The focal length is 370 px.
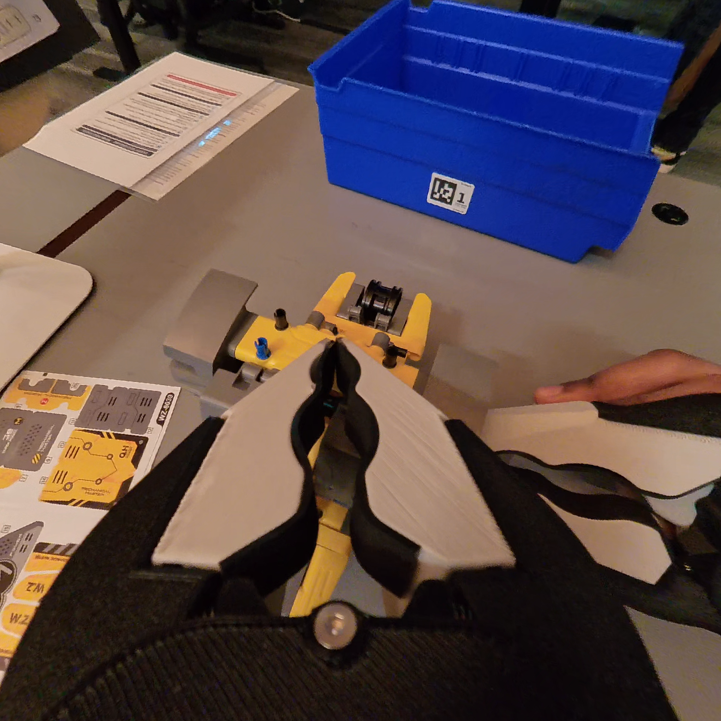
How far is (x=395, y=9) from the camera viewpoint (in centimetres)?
42.5

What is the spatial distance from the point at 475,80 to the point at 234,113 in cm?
29.2

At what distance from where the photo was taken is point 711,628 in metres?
0.142

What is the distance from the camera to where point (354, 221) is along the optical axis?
1.277 ft

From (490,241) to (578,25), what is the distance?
227 mm

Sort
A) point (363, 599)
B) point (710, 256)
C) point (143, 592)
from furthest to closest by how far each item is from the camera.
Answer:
point (710, 256)
point (363, 599)
point (143, 592)

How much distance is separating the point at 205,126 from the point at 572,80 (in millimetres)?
414

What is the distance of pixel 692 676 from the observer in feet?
0.634

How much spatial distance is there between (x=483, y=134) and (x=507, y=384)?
0.196m

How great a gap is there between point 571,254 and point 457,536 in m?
0.363

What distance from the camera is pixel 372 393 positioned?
0.351 ft

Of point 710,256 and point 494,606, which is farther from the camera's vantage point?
point 710,256

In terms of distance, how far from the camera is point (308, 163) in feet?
1.450

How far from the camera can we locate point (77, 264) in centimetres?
33.6

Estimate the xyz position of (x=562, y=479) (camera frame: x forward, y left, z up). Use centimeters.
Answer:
(17.8, -9.5, -5.8)

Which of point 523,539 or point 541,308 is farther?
point 541,308

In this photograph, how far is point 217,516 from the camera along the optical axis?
0.068 metres

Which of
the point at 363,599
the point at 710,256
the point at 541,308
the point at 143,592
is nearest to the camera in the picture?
the point at 143,592

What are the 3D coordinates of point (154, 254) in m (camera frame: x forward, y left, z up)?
(0.349, 0.195, 0.097)

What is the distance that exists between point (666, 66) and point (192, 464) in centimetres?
54.5

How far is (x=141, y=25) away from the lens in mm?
2351

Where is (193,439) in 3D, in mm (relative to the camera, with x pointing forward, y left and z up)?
(88, 41, -20)

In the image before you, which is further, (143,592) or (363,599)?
(363,599)
